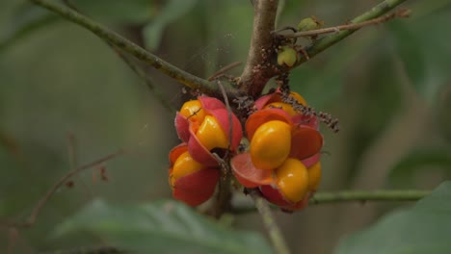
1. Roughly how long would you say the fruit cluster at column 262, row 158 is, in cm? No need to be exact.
3 centimetres
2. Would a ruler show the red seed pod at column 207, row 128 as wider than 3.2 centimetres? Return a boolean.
false
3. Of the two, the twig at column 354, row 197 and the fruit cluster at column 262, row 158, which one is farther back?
the twig
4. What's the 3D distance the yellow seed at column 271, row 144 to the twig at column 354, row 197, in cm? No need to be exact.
5 centimetres
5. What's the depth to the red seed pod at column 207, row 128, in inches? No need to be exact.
8 inches
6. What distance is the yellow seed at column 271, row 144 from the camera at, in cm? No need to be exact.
19 centimetres
